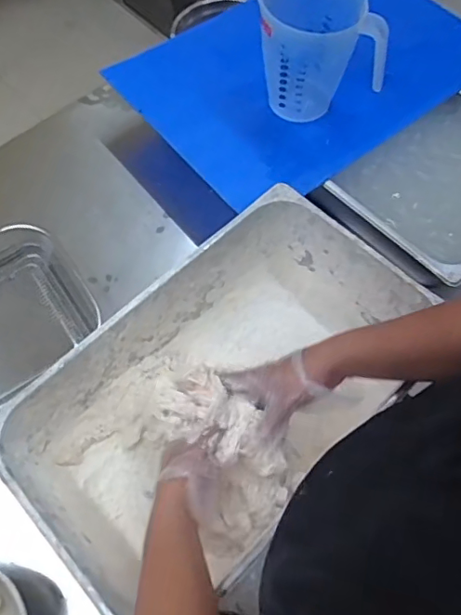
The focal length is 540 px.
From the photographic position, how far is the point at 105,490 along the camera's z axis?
0.72m

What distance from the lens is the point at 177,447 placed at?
0.63m

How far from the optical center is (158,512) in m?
0.53

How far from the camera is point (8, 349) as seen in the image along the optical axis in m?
0.84

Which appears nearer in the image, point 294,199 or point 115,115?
point 294,199

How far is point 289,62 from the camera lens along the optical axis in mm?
775

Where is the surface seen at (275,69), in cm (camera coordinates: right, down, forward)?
(6.7, -35.3, 79.6)

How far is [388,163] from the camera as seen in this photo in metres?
0.87

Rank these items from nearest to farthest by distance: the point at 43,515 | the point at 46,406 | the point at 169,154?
the point at 43,515 → the point at 46,406 → the point at 169,154

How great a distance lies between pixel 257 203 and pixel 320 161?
24.1cm

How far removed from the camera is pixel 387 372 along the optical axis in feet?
1.95

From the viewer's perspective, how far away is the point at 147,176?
964 millimetres

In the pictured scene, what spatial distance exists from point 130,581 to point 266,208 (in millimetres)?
505

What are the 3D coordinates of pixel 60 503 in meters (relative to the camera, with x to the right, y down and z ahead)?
(-0.210, 0.243, 0.669)

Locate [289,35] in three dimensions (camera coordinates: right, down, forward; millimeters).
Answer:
(82, -378, 746)

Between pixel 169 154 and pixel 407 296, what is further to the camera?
pixel 169 154

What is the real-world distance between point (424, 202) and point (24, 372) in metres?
0.68

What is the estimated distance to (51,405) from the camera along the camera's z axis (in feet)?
2.21

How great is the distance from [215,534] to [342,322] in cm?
36.1

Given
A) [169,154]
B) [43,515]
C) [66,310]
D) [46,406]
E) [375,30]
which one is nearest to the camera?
[43,515]

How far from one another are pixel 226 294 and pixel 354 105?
15.38 inches

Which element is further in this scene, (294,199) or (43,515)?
(294,199)

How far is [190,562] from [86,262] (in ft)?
1.74
